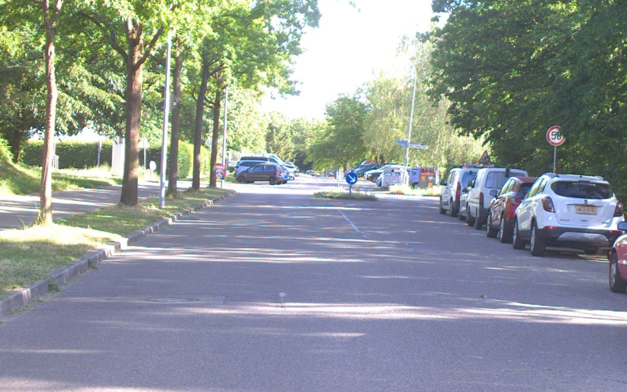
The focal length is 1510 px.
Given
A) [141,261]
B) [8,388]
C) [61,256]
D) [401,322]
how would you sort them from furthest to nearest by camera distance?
[141,261], [61,256], [401,322], [8,388]

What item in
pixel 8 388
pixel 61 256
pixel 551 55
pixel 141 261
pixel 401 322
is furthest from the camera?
pixel 551 55

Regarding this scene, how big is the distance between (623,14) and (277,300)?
47.9ft

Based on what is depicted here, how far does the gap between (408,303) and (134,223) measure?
16.0 m

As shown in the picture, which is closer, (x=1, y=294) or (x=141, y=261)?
(x=1, y=294)

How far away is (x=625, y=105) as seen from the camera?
33.6 metres

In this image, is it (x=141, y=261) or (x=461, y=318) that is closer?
(x=461, y=318)

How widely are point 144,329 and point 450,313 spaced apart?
3588 mm

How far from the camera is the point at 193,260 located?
23833 mm

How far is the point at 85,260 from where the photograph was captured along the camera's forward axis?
21225 millimetres

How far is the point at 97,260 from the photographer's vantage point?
21750mm

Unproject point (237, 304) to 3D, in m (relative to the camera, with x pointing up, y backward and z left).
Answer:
(-1.18, -16.70, 0.84)

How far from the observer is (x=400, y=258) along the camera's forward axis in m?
25.5

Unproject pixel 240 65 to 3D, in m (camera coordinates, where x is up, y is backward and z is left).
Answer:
(5.60, -65.45, 3.17)

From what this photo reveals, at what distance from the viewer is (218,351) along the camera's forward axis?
12.7 m

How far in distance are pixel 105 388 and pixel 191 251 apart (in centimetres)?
1576

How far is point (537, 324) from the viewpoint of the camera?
1571cm

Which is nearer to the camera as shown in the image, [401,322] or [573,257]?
[401,322]

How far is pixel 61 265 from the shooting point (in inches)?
772

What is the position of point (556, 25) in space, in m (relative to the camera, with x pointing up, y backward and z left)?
(4.90, -43.64, -7.04)

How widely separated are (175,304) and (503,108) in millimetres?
39216

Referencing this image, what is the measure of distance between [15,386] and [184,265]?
12.2 metres

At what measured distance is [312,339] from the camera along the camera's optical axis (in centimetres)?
1353
